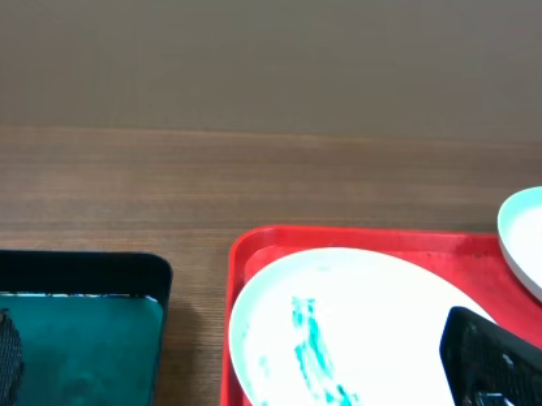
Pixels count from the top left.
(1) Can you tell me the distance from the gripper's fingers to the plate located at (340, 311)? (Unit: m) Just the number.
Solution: 0.247
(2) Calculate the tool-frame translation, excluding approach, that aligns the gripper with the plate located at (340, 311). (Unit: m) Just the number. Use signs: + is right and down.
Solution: [0.082, 0.156]
